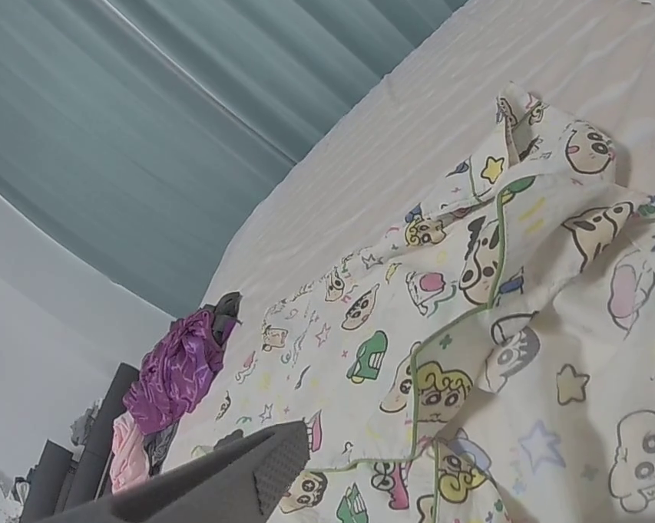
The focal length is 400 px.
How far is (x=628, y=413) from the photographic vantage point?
0.13 m

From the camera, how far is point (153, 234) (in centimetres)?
240.8

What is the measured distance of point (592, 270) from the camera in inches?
6.61

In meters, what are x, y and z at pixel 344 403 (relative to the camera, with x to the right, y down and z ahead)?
(0.009, 0.117, 0.329)

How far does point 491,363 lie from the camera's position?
196 mm

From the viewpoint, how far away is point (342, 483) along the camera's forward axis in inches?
11.04

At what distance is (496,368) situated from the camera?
7.43 inches

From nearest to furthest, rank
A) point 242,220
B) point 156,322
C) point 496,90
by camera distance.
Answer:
point 496,90
point 242,220
point 156,322

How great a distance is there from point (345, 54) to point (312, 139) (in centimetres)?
41.1

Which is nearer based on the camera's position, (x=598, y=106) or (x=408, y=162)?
(x=598, y=106)

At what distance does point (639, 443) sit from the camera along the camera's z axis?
0.390ft

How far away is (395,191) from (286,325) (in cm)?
22.9

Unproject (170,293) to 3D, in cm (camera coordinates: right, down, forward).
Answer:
(-105.3, 21.4, 275.8)

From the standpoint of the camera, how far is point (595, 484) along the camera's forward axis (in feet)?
0.41

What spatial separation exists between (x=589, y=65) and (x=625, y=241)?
9.11 inches

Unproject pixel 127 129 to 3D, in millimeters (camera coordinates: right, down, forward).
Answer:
(-1016, -605, 1936)

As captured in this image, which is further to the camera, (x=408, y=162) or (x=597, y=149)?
(x=408, y=162)

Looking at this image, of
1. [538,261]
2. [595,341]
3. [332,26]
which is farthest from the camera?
[332,26]

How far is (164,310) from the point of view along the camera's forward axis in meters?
2.89

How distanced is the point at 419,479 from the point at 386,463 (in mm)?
39

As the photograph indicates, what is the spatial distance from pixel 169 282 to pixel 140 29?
156.1 cm

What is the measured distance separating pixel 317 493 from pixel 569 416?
0.724 ft

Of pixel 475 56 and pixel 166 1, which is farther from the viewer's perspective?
pixel 166 1
